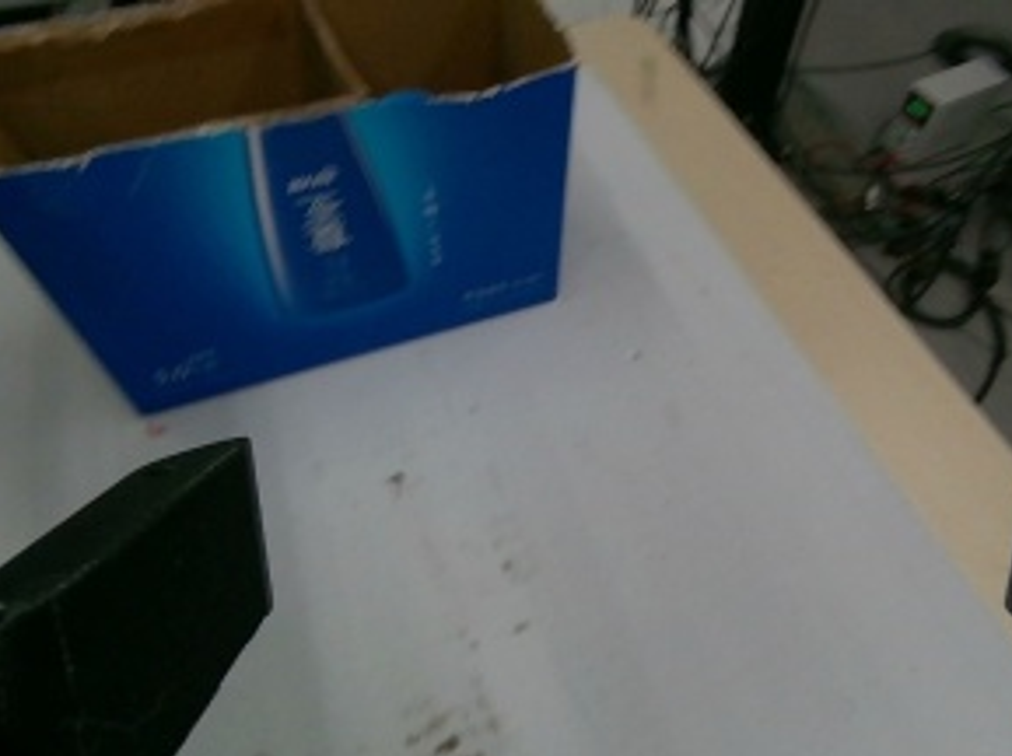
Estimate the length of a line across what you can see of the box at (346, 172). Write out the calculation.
Actual size ≈ 24.2 cm
Endpoints: (4, 234), (569, 132)
Size in pixels = √((569 - 4)² + (234 - 132)²) = 574 px
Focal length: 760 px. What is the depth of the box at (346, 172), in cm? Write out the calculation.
Depth = focal length × actual size / size in pixels = 760 × 24.2 / 574 = 32.0 cm
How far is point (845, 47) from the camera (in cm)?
182.7
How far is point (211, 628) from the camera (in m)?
0.081
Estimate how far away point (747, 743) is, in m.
0.338
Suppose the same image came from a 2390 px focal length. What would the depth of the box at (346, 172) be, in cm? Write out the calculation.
Depth = focal length × actual size / size in pixels = 2390 × 24.2 / 574 = 100.8 cm
